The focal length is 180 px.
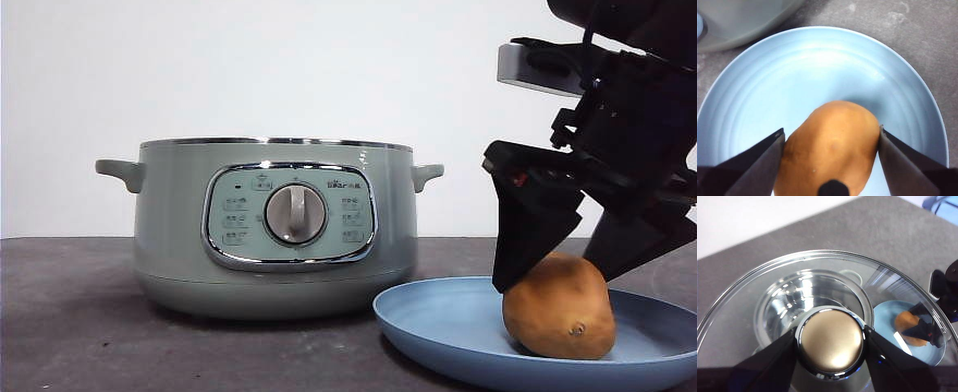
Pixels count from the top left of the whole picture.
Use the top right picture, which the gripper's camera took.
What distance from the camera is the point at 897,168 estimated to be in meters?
0.099

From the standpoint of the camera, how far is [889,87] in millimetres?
162

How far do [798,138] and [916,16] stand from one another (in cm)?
16.2

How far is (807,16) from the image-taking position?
0.623 feet

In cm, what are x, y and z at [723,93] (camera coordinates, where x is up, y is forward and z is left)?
(0.3, 16.4, 9.5)

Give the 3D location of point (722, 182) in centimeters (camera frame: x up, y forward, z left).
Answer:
(-3.7, 8.0, 4.7)

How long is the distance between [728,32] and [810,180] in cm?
12.4

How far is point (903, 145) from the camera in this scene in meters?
0.109

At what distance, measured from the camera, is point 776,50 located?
16.6 centimetres

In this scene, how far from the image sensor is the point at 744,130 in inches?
6.66

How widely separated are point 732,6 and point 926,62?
0.165m

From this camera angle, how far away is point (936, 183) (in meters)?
0.085

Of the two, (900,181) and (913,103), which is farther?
(913,103)

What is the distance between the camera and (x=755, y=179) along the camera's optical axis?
0.086 meters

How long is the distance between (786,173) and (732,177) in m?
0.029

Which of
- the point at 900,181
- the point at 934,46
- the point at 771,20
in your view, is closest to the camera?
the point at 900,181

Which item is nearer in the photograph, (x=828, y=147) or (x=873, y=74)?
(x=828, y=147)

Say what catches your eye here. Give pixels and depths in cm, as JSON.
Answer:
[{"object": "potato", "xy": [831, 147], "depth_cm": 9.9}]
